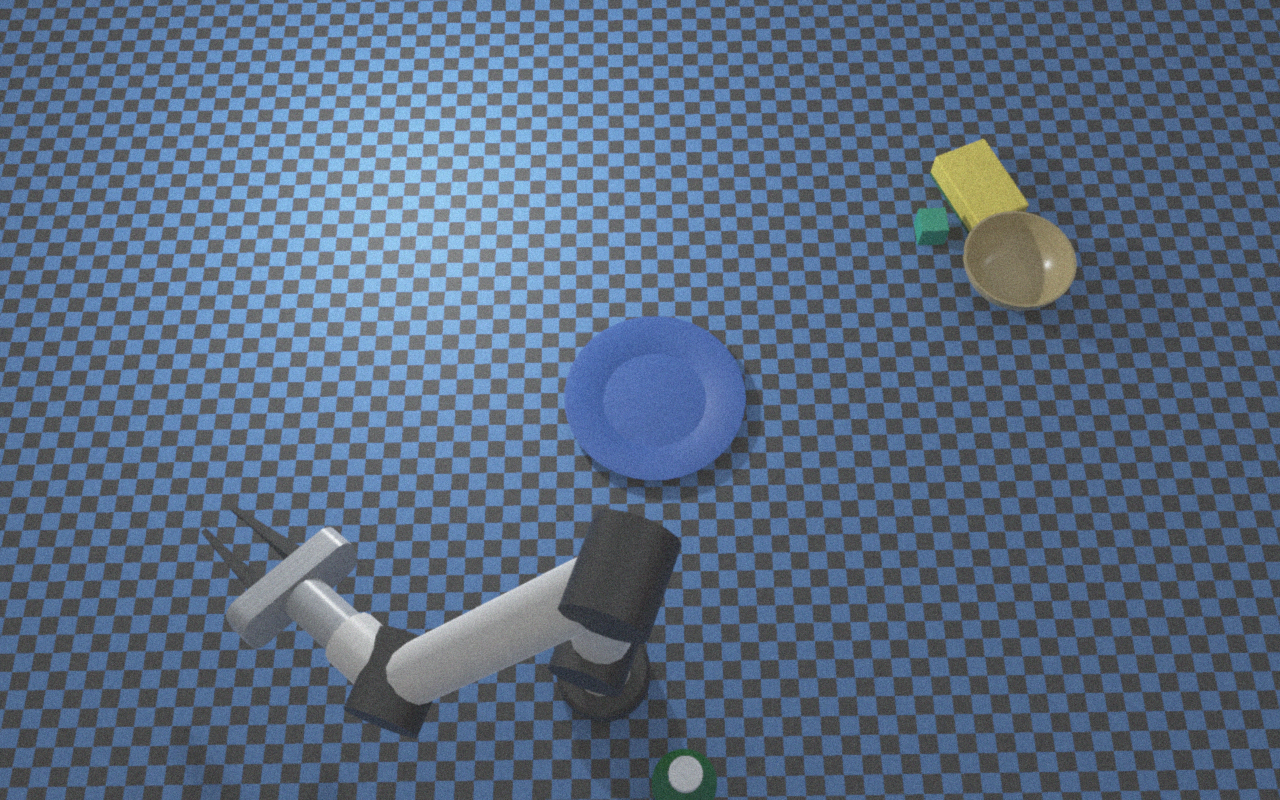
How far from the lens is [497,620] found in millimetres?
1040

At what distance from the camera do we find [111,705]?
52.13 inches

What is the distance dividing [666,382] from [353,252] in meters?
0.420

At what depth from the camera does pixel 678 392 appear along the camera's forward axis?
57.65 inches

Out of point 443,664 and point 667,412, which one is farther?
point 667,412

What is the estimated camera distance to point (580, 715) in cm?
130.6

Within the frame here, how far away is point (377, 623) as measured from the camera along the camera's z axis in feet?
3.932

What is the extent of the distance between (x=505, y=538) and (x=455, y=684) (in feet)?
1.011

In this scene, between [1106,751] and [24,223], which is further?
[24,223]

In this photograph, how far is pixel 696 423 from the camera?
4.749 ft

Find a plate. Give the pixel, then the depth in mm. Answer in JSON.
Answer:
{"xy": [654, 398], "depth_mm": 1461}

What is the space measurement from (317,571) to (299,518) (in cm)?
18.8

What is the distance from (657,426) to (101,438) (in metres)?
0.633

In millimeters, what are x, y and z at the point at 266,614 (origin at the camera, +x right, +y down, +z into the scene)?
(-354, 203, 1208)

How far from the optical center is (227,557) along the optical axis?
1.262 m

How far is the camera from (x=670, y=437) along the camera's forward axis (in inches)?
56.72

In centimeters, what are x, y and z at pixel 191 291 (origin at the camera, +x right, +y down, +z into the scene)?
(-53.9, -13.0, 153.3)

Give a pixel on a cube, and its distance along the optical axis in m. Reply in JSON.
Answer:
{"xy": [931, 226], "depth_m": 1.522}
